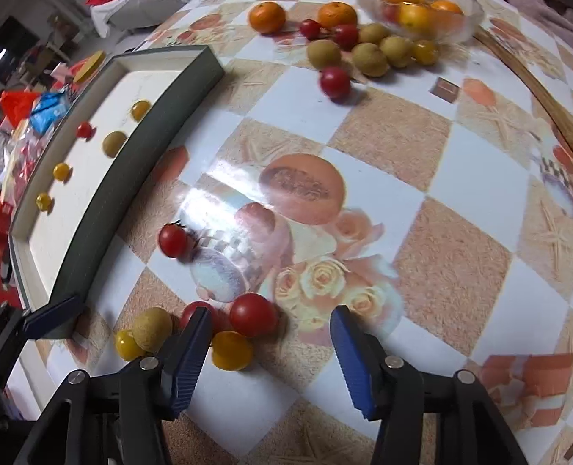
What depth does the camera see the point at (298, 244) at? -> 0.140 meters
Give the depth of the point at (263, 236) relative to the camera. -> 0.146 meters
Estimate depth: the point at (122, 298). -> 0.161 meters
